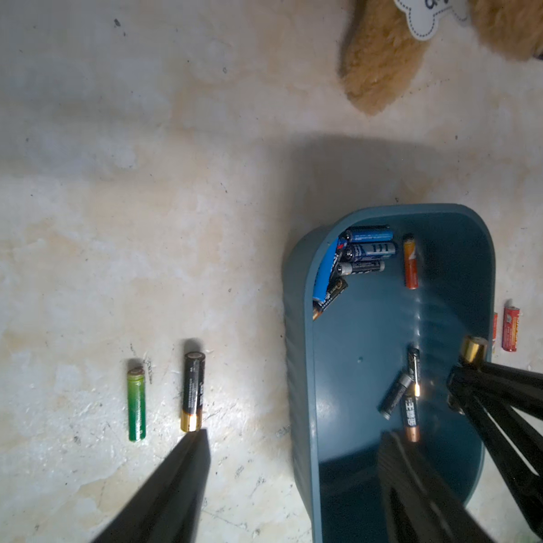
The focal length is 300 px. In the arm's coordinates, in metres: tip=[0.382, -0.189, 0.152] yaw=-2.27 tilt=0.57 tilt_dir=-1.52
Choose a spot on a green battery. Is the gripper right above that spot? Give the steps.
Green battery: pixel (136, 374)
Going straight down, the gripper lands at: (220, 331)
Offset right in the picture: about -0.053 m
Offset up in the picture: about -0.017 m
Picture right, in the arm's axes = (cos(yaw), sin(yaw)) = (cos(-2.27), sin(-2.27)) = (-0.644, -0.765)
Picture up, in the arm's axes = (-sin(yaw), cos(yaw)) = (0.765, -0.644)
Move = offset right * picture right + offset up * picture up = -0.053 * (-0.644, -0.765) + (-0.017) * (0.765, -0.644) = (0.021, 0.051) m
Goal = tip + move = (0.382, -0.189) + (0.021, 0.051) = (0.403, -0.138) m
Length of the move = sqrt(0.021^2 + 0.051^2) = 0.055 m
Lined up (within 0.02 m)? 0.055 >= 0.02, so no
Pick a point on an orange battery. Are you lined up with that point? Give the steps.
Orange battery: pixel (411, 263)
Going straight down, the gripper lands at: (220, 331)
Offset right in the picture: about 0.165 m
Offset up in the picture: about 0.042 m
Picture right, in the arm's axes = (cos(yaw), sin(yaw)) = (cos(-2.27), sin(-2.27)) = (-0.644, -0.765)
Picture up, in the arm's axes = (-sin(yaw), cos(yaw)) = (0.765, -0.644)
Move = offset right * picture right + offset up * picture up = 0.165 * (-0.644, -0.765) + 0.042 * (0.765, -0.644) = (-0.074, -0.153) m
Goal = tip + move = (0.382, -0.189) + (-0.074, -0.153) = (0.308, -0.342) m
Length of the move = sqrt((-0.074)^2 + (-0.153)^2) = 0.170 m
Lined up (within 0.02 m)? 0.170 >= 0.02, so no
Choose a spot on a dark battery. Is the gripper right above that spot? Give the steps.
Dark battery: pixel (402, 383)
Going straight down, the gripper lands at: (220, 331)
Offset right in the picture: about 0.164 m
Offset up in the picture: about -0.065 m
Picture right, in the arm's axes = (cos(yaw), sin(yaw)) = (cos(-2.27), sin(-2.27)) = (-0.644, -0.765)
Picture up, in the arm's axes = (-sin(yaw), cos(yaw)) = (0.765, -0.644)
Move = offset right * picture right + offset up * picture up = 0.164 * (-0.644, -0.765) + (-0.065) * (0.765, -0.644) = (-0.155, -0.084) m
Goal = tip + move = (0.382, -0.189) + (-0.155, -0.084) = (0.227, -0.273) m
Length of the move = sqrt((-0.155)^2 + (-0.084)^2) = 0.176 m
Lined up (within 0.02 m)? 0.176 >= 0.02, so no
